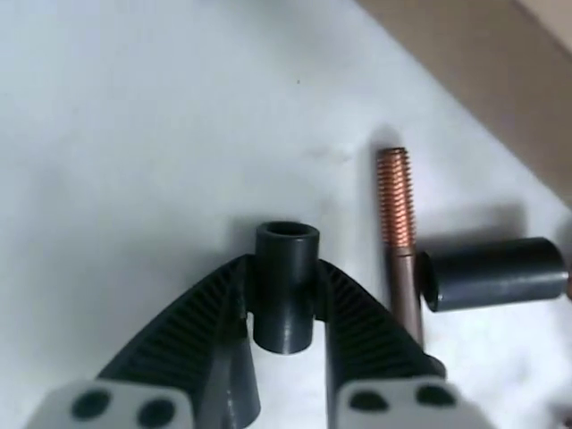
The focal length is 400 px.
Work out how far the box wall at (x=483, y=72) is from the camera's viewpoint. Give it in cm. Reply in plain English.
The distance between the lens and the box wall at (x=483, y=72) is 10 cm.
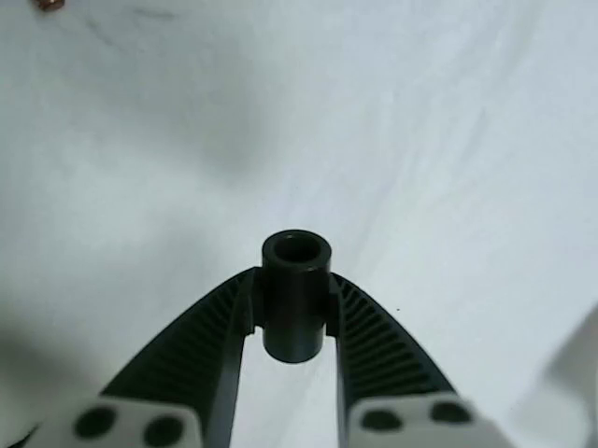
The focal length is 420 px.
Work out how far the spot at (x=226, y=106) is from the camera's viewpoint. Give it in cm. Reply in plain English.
The distance between the lens and the spot at (x=226, y=106) is 16 cm.
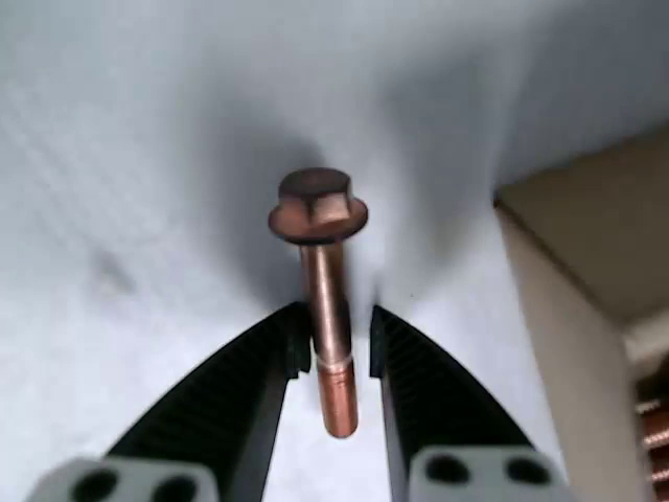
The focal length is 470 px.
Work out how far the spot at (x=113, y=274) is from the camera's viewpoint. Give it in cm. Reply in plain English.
The distance between the lens and the spot at (x=113, y=274) is 13 cm.
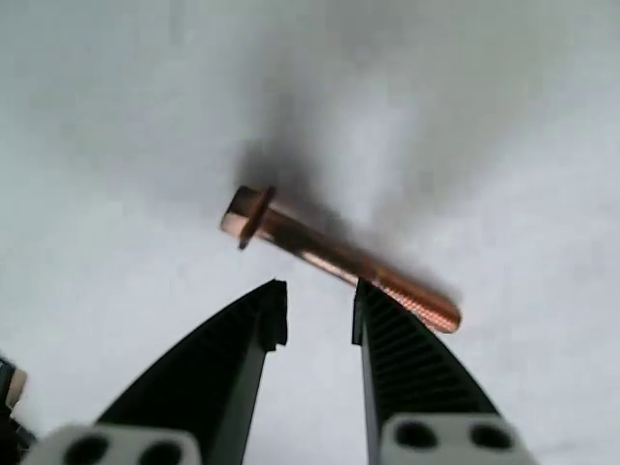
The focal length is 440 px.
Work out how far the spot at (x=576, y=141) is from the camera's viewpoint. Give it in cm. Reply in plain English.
The distance between the lens and the spot at (x=576, y=141) is 11 cm.
